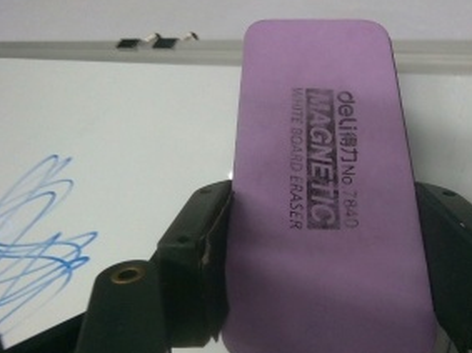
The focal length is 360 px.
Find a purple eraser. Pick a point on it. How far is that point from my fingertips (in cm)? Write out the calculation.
Where the fingertips would meet: pixel (314, 212), depth ~ 11.2 cm
Purple eraser: pixel (329, 300), depth ~ 8.0 cm
Forward = object depth - fingertip depth = 8.0 - 11.2 = -3.2 cm
Right of the fingertips ~ 0.1 cm
Down from the fingertips ~ 1.8 cm
Distance = sqrt(forward**2 + right**2 + down**2) = sqrt((-3.2)**2 + 0.1**2 + 1.8**2) = 3.7 cm
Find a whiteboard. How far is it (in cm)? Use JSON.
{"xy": [82, 144], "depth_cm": 21.2}
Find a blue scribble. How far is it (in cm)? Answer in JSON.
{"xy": [17, 270], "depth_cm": 18.4}
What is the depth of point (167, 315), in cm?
7.2
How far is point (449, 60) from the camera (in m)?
0.150
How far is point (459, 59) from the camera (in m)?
0.148
